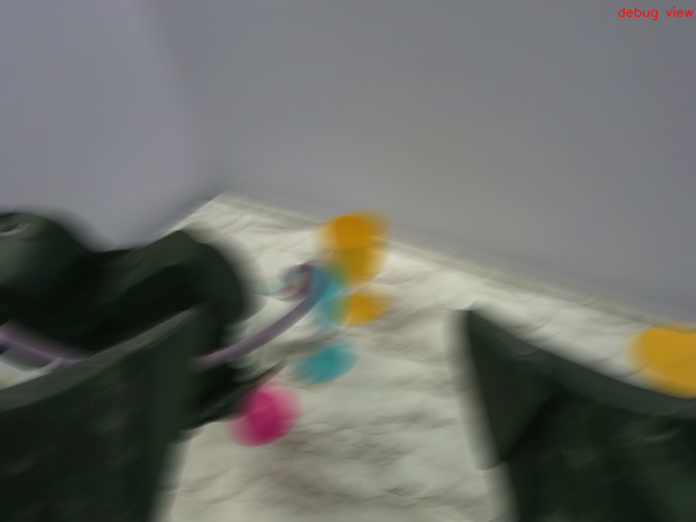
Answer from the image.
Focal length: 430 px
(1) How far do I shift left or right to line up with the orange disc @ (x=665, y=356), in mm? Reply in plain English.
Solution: Lining my fingers up with the orange disc @ (x=665, y=356) takes a sideways move of 256 mm right.
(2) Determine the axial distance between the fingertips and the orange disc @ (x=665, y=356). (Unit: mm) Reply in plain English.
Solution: Looking down the gripper's axis, the fingertips are behind the orange disc @ (x=665, y=356) by 70 mm.
